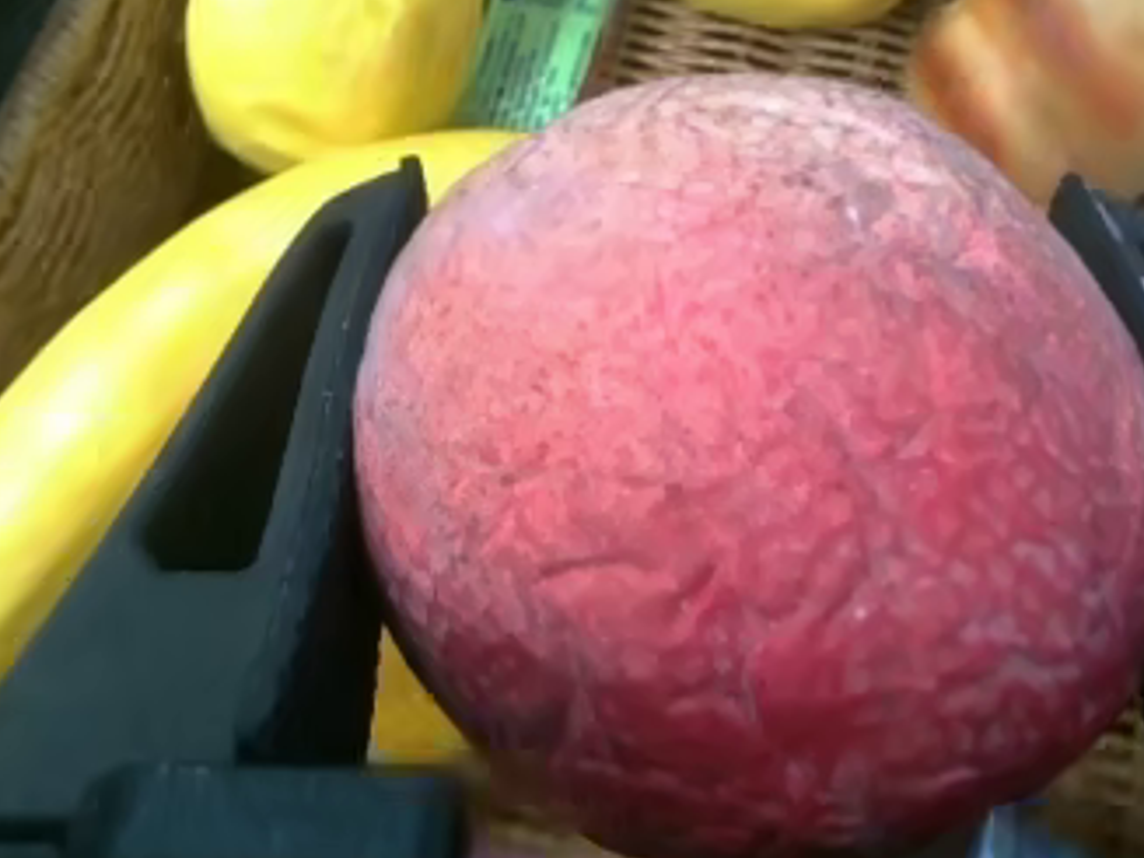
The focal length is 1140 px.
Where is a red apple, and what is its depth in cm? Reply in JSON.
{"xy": [760, 436], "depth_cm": 7.8}
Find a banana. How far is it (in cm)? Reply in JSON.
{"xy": [29, 520], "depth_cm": 18.3}
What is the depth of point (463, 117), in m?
0.251
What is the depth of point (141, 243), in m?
0.247
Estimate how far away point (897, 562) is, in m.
0.076
